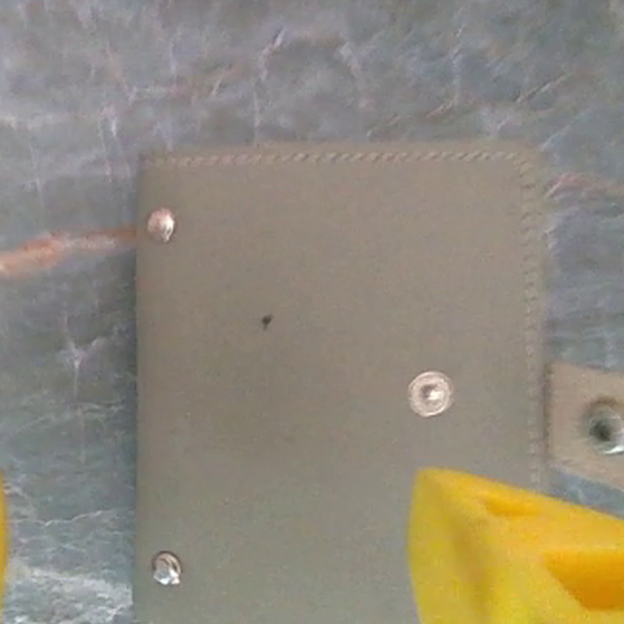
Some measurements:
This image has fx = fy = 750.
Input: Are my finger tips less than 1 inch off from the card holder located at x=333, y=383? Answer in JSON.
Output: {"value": false}
